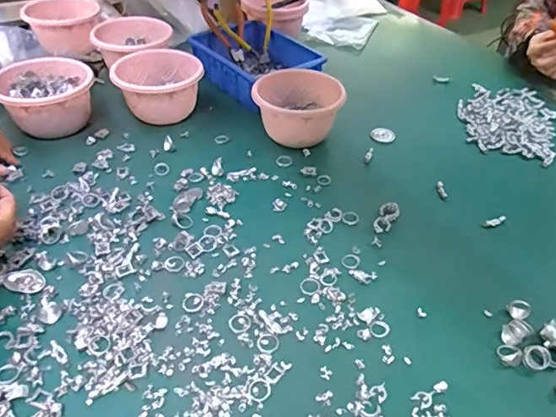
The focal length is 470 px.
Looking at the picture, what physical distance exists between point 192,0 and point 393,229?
812 millimetres

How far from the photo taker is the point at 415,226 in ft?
2.16

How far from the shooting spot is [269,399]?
0.47 m

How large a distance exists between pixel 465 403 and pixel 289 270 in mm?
248

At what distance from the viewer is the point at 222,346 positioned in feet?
1.69

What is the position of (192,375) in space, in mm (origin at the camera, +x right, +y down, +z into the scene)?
(-86, 170, 490)

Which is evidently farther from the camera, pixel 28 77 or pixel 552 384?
pixel 28 77

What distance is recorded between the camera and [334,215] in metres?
0.67

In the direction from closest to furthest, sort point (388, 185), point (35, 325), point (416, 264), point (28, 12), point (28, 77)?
point (35, 325) < point (416, 264) < point (388, 185) < point (28, 77) < point (28, 12)

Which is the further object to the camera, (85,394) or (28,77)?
(28,77)

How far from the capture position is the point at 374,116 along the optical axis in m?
0.86

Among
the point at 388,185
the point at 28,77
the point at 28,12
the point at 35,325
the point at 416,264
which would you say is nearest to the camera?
the point at 35,325

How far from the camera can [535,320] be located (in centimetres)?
53.2

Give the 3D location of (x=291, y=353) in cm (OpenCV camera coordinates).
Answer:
(1.5, 15.5, 50.9)

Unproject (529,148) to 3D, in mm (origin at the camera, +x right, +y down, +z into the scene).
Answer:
(430, -103, 784)

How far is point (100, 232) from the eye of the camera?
0.63 metres

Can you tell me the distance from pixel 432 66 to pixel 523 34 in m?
0.23

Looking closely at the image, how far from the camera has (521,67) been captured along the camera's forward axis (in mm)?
976

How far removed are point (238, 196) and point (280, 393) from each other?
1.014ft

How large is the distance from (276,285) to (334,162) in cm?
26.5

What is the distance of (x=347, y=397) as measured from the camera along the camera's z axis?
470 millimetres

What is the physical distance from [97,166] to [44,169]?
7.5 centimetres

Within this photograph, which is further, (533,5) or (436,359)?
(533,5)
